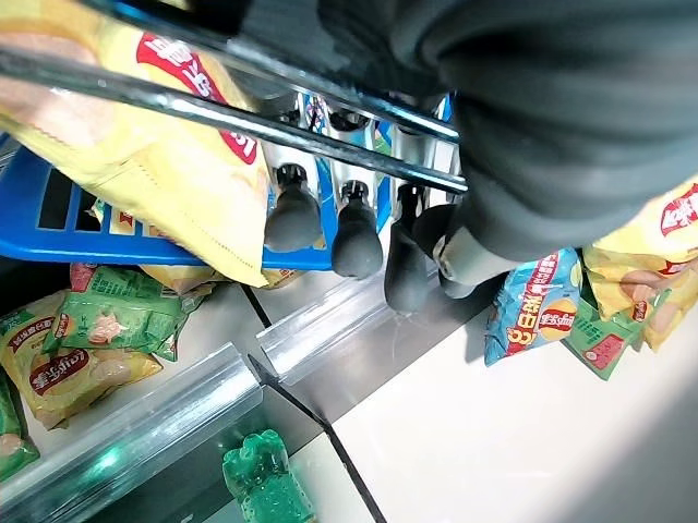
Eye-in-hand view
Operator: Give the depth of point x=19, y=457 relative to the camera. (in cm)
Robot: roughly 43.6 cm
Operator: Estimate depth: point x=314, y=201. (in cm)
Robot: roughly 12.3 cm
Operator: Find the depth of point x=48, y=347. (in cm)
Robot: roughly 43.4 cm
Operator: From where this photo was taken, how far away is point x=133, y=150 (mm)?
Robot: roughly 155 mm
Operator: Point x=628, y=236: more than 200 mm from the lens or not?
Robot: yep
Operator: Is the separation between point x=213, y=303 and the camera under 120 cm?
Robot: yep
